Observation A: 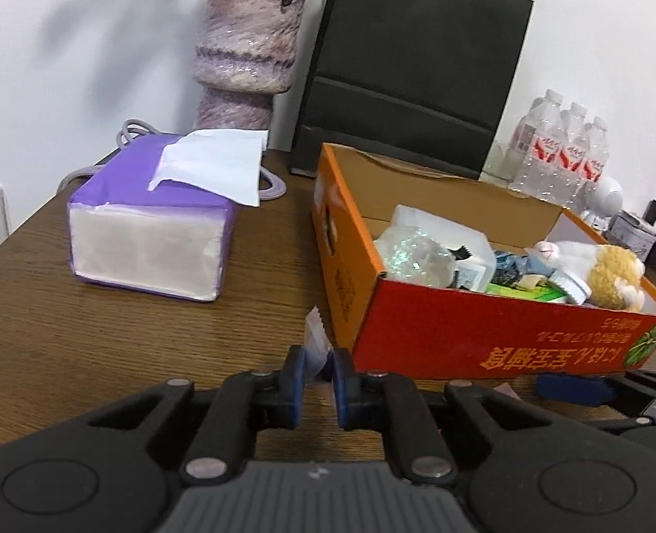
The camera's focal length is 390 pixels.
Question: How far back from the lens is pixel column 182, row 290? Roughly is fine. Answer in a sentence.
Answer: Pixel column 182, row 290 appears at a camera distance of 23 centimetres.

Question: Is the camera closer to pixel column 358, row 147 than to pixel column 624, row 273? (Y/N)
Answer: N

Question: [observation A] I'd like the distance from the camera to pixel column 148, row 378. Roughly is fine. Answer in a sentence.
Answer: As far as I can tell, pixel column 148, row 378 is 18 centimetres from the camera.

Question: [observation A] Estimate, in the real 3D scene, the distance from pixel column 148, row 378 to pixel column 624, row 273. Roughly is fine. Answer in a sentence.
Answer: From pixel column 148, row 378 to pixel column 624, row 273 it is 36 centimetres.

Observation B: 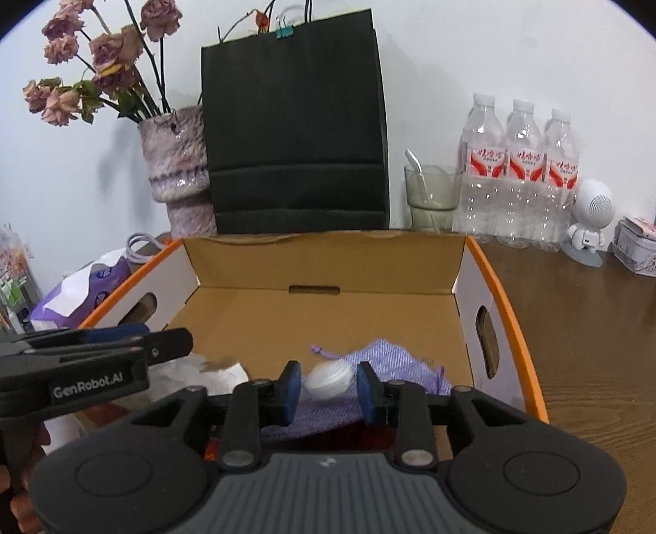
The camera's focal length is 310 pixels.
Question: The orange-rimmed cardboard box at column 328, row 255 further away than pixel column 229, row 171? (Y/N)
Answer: N

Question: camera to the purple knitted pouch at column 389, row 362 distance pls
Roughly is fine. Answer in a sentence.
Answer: Relative to the camera, the purple knitted pouch at column 389, row 362 sits at a depth of 22 centimetres.

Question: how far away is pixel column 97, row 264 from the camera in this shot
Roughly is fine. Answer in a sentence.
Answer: From the viewpoint of this photo, pixel column 97, row 264 is 27 centimetres away.

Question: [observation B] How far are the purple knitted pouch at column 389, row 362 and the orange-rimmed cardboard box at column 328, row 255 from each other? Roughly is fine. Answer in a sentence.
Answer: As the crow flies, the purple knitted pouch at column 389, row 362 to the orange-rimmed cardboard box at column 328, row 255 is 14 centimetres.

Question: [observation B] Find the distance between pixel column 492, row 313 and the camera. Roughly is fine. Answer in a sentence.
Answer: Pixel column 492, row 313 sits 20 centimetres from the camera.

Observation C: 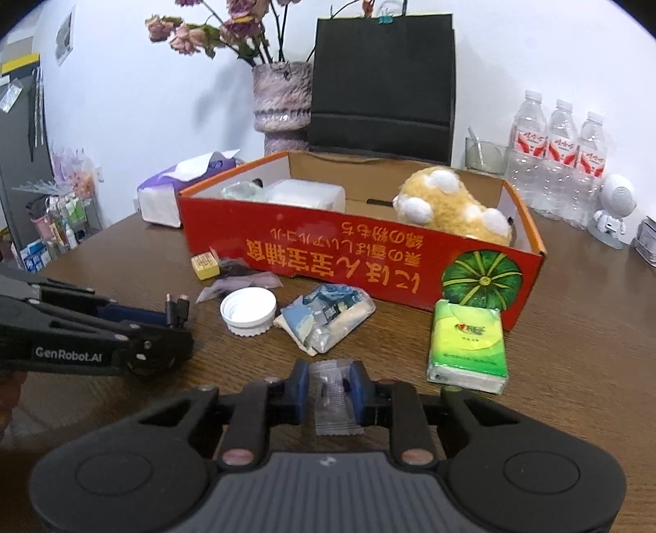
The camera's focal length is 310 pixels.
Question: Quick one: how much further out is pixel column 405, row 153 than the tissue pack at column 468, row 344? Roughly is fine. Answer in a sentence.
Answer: Measured from the camera, pixel column 405, row 153 sits behind the tissue pack at column 468, row 344 by 29 centimetres.

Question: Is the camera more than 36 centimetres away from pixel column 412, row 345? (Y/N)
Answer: N

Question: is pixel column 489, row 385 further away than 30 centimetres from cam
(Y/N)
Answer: N

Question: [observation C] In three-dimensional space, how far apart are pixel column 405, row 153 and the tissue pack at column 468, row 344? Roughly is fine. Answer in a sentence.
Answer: Pixel column 405, row 153 and the tissue pack at column 468, row 344 sit about 39 centimetres from each other.

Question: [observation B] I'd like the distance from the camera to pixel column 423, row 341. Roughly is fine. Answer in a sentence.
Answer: Pixel column 423, row 341 is at a depth of 26 centimetres.

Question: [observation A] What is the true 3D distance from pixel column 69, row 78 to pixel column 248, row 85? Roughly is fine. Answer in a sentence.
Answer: Taking depth into account, pixel column 69, row 78 and pixel column 248, row 85 are 36 centimetres apart.

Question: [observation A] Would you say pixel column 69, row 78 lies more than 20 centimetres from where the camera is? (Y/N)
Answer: Y

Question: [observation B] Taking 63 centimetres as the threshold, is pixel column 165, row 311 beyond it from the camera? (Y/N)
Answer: N

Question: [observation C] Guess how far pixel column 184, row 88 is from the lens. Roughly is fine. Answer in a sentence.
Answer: The distance between the camera and pixel column 184, row 88 comes out to 71 centimetres.

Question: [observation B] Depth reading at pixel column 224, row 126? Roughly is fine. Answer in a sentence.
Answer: Pixel column 224, row 126 appears at a camera distance of 36 centimetres.

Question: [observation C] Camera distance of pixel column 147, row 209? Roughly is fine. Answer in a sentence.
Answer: The picture puts pixel column 147, row 209 at a depth of 39 centimetres.

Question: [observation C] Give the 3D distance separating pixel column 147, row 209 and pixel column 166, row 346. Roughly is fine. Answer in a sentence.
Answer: The segment joining pixel column 147, row 209 and pixel column 166, row 346 has a length of 32 centimetres.

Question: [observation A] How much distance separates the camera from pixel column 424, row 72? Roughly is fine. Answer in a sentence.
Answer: The distance between the lens and pixel column 424, row 72 is 43 centimetres.

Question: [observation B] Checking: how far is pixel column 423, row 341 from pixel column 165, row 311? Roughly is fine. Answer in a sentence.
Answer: The estimated distance from pixel column 165, row 311 to pixel column 423, row 341 is 27 centimetres.

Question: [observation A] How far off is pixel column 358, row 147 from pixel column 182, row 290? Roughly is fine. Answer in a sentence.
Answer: The estimated distance from pixel column 358, row 147 to pixel column 182, row 290 is 32 centimetres.

